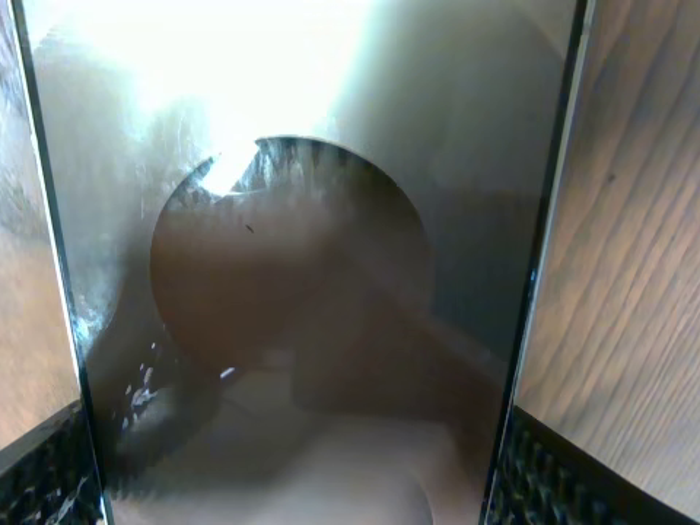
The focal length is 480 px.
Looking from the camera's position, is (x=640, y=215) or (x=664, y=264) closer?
(x=640, y=215)

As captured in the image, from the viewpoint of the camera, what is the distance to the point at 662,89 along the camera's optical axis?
0.597 ft

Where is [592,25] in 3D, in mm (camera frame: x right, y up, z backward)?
(78, 77, -161)

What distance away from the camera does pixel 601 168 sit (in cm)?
19.6

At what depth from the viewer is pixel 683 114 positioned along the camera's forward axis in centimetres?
19.0

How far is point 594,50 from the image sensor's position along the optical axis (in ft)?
0.544

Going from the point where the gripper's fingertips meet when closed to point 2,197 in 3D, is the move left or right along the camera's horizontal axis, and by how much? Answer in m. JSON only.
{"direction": "left", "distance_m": 0.102}

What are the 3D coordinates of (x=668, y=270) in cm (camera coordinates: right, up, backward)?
(15.3, -0.4, -24.2)

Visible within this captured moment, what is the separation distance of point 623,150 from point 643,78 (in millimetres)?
27

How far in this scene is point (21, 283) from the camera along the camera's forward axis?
0.161m

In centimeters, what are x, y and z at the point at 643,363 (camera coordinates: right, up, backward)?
(16.7, -5.8, -28.6)

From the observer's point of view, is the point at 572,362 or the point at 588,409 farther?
the point at 588,409

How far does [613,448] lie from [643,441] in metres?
0.023

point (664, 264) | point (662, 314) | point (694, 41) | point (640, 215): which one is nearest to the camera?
point (694, 41)

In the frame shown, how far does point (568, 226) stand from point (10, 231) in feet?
0.704

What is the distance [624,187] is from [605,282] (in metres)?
0.052

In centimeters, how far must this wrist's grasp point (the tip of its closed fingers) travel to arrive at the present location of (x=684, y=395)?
31.8

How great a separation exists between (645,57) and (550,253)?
8.1cm

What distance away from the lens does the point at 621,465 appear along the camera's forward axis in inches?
14.11

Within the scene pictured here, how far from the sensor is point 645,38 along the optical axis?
0.168 m

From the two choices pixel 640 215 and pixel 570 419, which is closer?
pixel 640 215

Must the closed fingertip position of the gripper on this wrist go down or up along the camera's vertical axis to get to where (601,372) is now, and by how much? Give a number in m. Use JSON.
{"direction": "down", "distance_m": 0.029}

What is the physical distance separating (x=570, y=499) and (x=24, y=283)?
17.7cm

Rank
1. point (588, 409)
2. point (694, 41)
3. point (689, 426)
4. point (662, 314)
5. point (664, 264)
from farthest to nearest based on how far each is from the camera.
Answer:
1. point (689, 426)
2. point (588, 409)
3. point (662, 314)
4. point (664, 264)
5. point (694, 41)

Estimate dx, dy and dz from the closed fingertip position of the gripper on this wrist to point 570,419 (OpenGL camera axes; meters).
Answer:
(0.145, -0.063, -0.208)

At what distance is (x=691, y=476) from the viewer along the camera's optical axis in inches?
15.65

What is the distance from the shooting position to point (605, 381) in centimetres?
28.7
